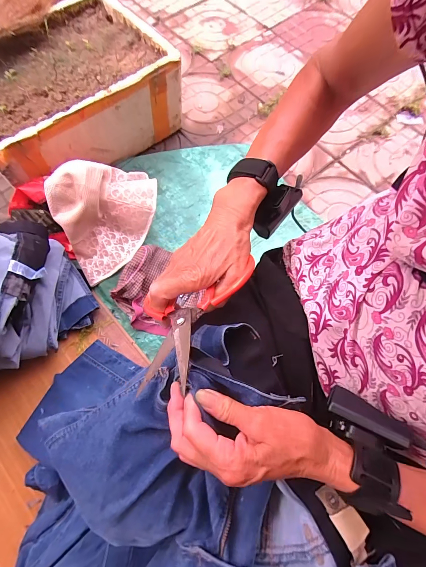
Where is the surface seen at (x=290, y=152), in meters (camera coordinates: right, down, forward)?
(0.089, -0.150, 0.347)

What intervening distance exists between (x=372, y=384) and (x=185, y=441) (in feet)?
0.631

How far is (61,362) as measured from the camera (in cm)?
66.3

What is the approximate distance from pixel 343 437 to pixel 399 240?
6.86 inches

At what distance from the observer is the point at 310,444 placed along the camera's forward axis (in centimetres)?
21.9

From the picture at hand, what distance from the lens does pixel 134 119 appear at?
31.93 inches

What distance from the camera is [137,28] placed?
2.663 ft

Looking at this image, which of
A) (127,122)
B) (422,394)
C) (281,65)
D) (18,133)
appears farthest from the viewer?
(281,65)

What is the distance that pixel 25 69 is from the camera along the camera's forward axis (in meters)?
0.772

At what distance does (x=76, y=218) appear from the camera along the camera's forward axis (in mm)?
661

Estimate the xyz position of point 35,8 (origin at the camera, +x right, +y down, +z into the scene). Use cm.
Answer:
(-49.7, -76.0, 81.2)

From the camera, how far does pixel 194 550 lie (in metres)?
0.266

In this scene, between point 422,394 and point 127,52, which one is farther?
point 127,52

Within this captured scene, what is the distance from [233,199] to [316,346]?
0.613ft

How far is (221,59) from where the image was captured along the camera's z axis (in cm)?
107.1

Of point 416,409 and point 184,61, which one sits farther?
point 184,61

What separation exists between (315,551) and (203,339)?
209 mm

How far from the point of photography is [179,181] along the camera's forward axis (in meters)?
0.854

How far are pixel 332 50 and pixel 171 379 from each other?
37.5cm

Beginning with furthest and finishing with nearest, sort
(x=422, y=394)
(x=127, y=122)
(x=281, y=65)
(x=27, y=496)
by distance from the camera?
(x=281, y=65), (x=127, y=122), (x=27, y=496), (x=422, y=394)

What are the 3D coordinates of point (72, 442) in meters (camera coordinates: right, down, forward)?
(-0.141, 0.161, 0.272)

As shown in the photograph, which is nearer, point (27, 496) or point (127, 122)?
point (27, 496)
